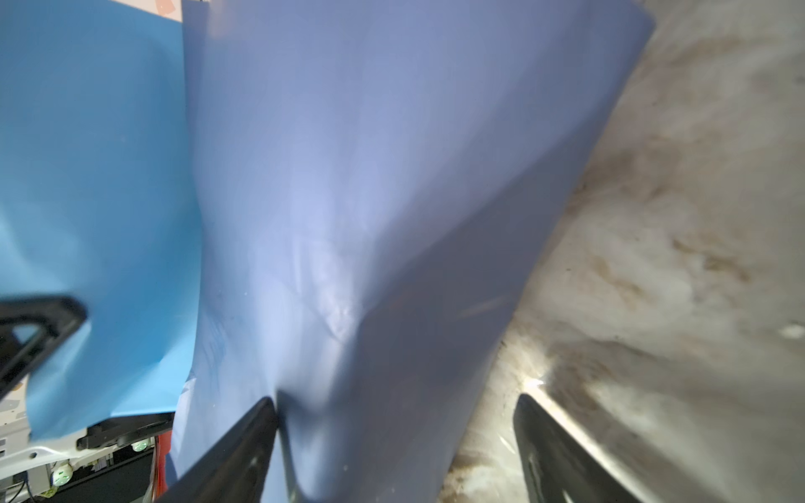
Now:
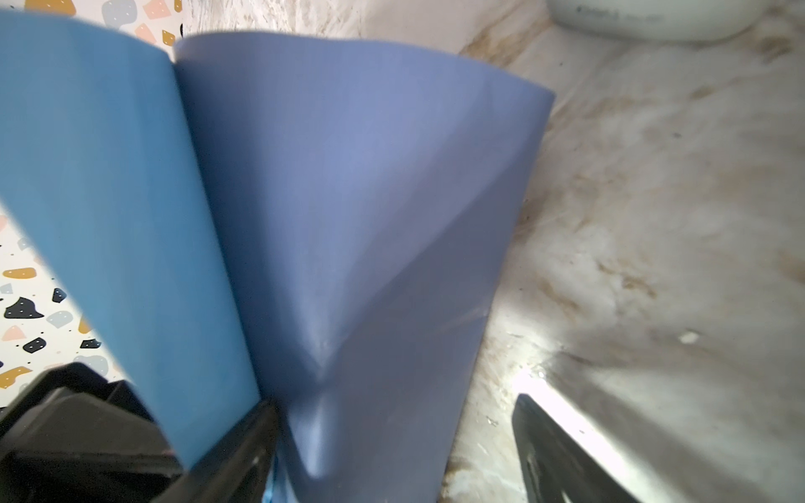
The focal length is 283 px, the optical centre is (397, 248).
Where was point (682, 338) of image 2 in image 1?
[783, 332]
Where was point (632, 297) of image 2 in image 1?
[715, 281]
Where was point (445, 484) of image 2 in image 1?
[460, 479]
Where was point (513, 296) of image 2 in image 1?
[558, 277]
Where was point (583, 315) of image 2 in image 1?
[647, 301]
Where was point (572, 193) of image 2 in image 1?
[645, 157]
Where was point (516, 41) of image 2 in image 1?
out of view
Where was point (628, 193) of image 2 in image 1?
[722, 155]
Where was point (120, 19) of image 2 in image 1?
out of view
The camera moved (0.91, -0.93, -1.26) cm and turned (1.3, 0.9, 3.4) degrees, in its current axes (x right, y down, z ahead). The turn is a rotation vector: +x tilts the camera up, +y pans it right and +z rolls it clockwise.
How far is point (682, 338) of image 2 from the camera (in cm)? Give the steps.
In image 1: (783, 332)
Lens distortion: small
Corrected for the turn = (783, 332) rotated by (-1.3, -0.9, -3.4) degrees = (777, 315)
Parallax in x = 777 - 682 = 95 px
Pixels from centre = 777 - 397 = 380 px
Depth = (focal length * move right - pixels from centre * move ahead) / parallax = (283 * 0.91 - 380 * (-1.26)) / 95 = (257.53 - (-478.8)) / 95 = 736.33 / 95 = 7.8 cm
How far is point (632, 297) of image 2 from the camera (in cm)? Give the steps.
In image 1: (715, 281)
Lens distortion: small
Corrected for the turn = (715, 281) rotated by (-1.3, -0.9, -3.4) degrees = (707, 268)
Parallax in x = 707 - 632 = 75 px
Pixels from centre = 707 - 397 = 310 px
Depth = (focal length * move right - pixels from centre * move ahead) / parallax = (283 * 0.91 - 310 * (-1.26)) / 75 = (257.53 - (-390.6)) / 75 = 648.13 / 75 = 8.6 cm
